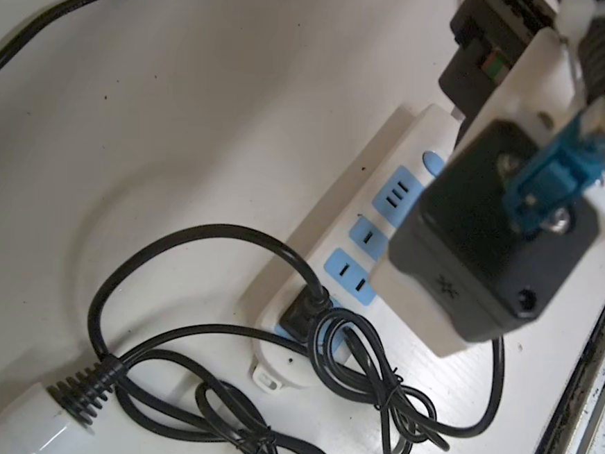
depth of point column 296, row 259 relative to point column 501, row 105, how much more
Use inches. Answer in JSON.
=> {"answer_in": 5}
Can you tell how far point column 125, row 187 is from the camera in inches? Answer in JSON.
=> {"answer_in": 11}
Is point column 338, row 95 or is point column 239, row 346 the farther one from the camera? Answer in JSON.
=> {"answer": "point column 338, row 95"}
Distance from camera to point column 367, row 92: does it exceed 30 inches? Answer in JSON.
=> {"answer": false}
